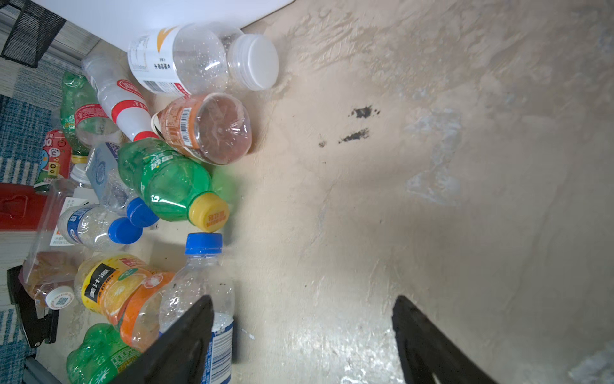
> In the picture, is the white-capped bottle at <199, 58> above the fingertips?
Yes.
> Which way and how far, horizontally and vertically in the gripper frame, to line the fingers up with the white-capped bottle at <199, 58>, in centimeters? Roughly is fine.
Left: 10 cm, then up: 10 cm.
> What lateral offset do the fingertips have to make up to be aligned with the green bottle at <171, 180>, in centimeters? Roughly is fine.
Left: 12 cm.
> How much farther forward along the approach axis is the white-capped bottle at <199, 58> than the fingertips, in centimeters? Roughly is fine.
Roughly 17 cm.
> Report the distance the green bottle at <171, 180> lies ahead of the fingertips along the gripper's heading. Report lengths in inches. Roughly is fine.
Roughly 5 in.
